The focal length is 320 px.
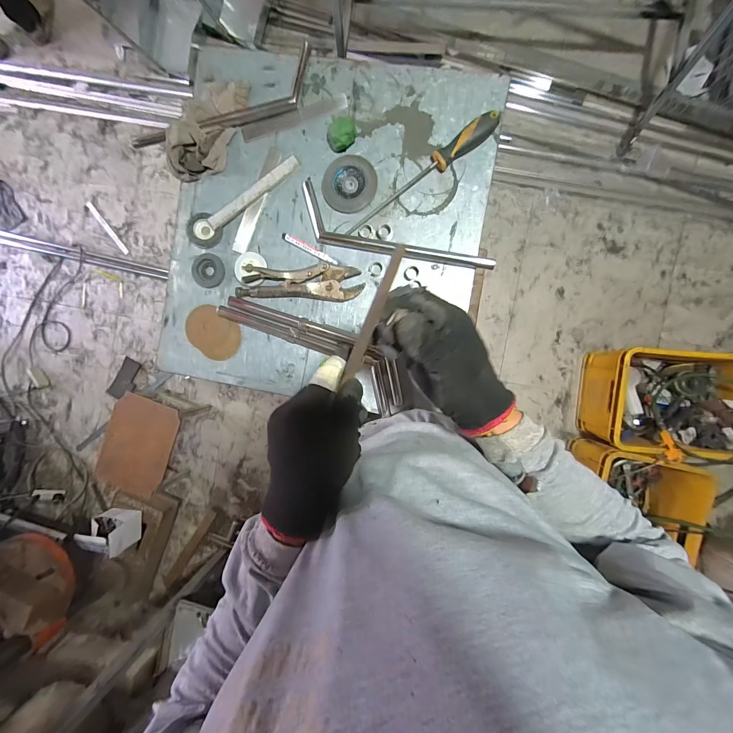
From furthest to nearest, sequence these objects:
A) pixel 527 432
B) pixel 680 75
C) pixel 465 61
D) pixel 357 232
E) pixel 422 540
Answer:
pixel 465 61
pixel 680 75
pixel 357 232
pixel 527 432
pixel 422 540

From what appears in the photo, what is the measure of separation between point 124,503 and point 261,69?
1728 mm

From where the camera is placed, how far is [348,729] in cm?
15.1

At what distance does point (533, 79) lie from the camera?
135.5cm

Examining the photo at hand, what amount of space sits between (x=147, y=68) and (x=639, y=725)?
95.89 inches

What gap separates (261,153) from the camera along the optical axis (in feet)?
1.871

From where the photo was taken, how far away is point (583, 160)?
4.392ft

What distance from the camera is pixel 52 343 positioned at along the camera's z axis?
1621 millimetres

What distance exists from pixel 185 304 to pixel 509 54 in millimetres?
2093

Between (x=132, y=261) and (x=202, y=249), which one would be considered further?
(x=132, y=261)

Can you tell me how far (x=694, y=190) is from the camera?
1.309 m

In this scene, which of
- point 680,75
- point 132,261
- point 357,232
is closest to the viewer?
point 357,232

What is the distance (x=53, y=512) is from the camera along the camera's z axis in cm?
160.1

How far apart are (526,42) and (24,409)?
3150 mm

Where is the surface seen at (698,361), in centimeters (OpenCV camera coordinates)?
(133.3, -2.1, 126.6)

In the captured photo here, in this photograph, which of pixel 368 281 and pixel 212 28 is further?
pixel 212 28

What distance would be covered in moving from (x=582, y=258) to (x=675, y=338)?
1.730 ft

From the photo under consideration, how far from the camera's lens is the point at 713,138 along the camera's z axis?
128.1 cm

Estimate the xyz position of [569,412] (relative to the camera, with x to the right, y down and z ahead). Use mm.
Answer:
(893, 204, 1389)

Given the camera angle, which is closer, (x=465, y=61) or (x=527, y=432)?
(x=527, y=432)

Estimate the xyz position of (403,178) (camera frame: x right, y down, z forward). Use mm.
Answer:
(64, -326, 546)

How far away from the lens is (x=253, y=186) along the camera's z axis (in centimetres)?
56.4

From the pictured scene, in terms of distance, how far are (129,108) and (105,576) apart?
2295 millimetres
